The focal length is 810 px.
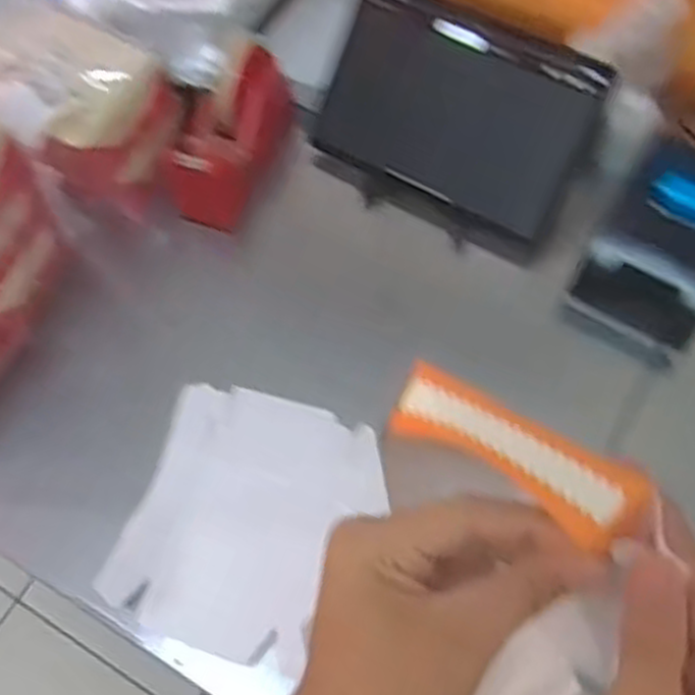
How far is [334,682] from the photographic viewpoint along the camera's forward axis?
28.9 cm

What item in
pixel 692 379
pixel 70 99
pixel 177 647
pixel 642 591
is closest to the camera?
pixel 642 591

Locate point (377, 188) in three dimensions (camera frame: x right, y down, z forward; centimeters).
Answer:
(2.8, -14.9, 76.1)

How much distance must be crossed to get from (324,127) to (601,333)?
0.32 meters

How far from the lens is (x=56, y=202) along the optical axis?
784 millimetres

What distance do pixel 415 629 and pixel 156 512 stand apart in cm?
40.3

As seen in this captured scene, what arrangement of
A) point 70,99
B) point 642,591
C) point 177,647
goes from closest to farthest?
1. point 642,591
2. point 177,647
3. point 70,99

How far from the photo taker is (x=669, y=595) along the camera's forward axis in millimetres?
271

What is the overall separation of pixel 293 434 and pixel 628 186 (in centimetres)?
34.9

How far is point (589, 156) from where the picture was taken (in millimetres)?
697

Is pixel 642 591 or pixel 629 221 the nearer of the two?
pixel 642 591

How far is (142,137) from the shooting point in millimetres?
734

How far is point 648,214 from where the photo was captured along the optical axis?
66.8 cm

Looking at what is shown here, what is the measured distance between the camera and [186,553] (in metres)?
0.64

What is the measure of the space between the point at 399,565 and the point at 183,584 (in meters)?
0.39

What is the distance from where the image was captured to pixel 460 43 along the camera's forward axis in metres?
0.71

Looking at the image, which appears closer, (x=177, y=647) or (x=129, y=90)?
(x=177, y=647)

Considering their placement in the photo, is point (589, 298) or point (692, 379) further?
point (692, 379)

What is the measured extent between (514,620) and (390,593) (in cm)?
4.5

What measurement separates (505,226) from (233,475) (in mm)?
324

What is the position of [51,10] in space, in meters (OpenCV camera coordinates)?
(-0.272, -0.309, 0.761)

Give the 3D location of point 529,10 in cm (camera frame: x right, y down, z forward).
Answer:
(18.0, -33.3, 80.9)

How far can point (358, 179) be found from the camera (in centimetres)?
76.4
